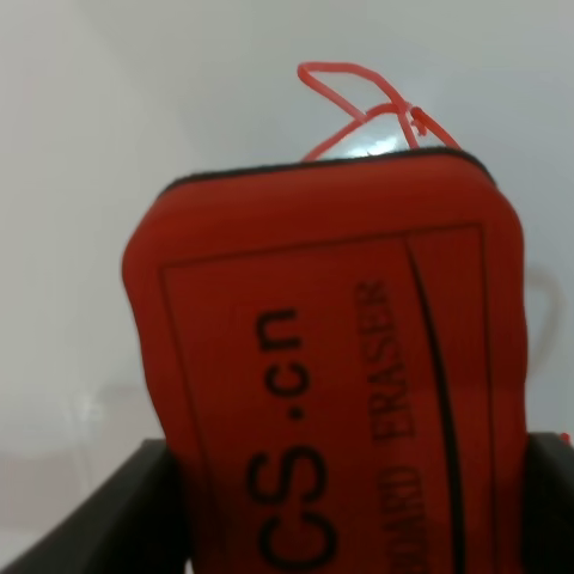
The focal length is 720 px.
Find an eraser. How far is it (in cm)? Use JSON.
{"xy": [342, 382], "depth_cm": 10.6}
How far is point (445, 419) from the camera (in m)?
0.107
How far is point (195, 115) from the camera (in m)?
0.232
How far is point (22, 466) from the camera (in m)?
0.247
